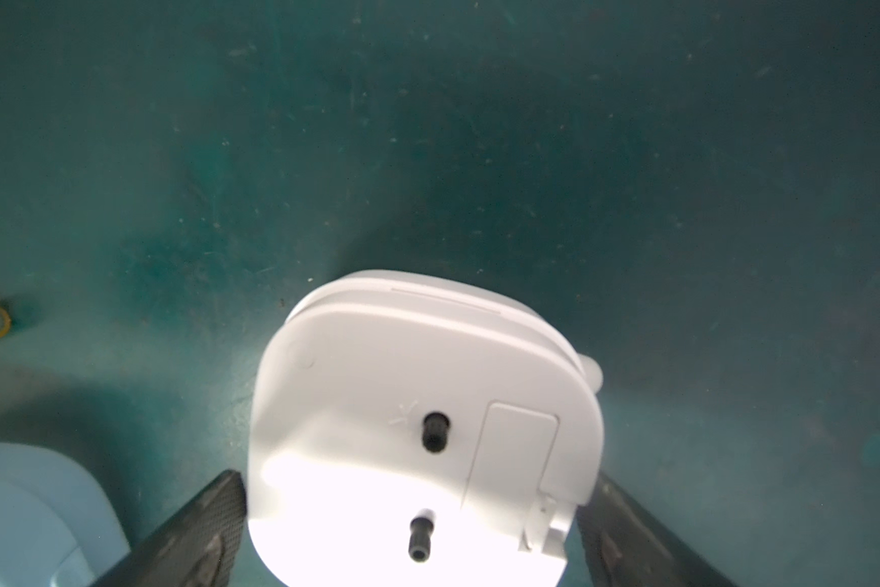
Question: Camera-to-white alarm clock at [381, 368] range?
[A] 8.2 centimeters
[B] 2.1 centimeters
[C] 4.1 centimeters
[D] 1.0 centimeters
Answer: [A] 8.2 centimeters

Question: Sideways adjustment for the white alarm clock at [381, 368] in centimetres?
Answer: 0.5 centimeters left.

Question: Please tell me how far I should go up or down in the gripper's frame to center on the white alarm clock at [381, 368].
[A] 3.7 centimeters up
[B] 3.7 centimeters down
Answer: [A] 3.7 centimeters up

